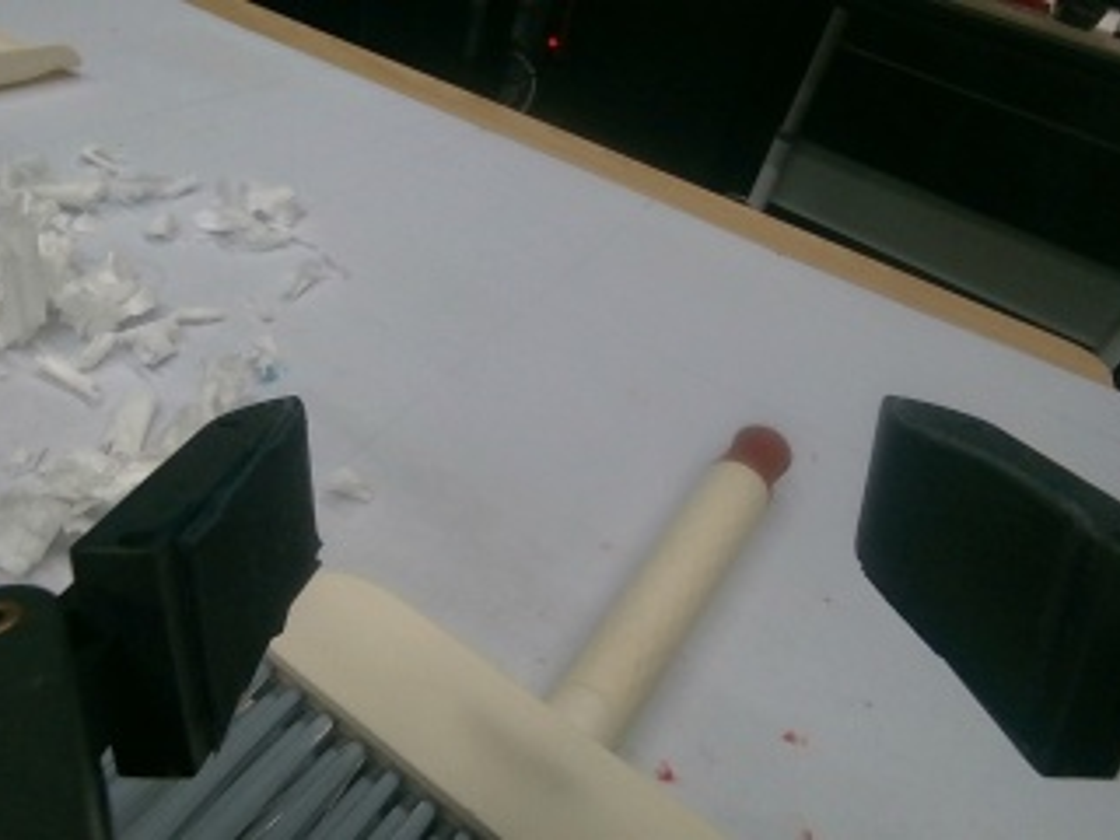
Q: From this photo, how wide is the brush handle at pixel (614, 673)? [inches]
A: 0.8 inches
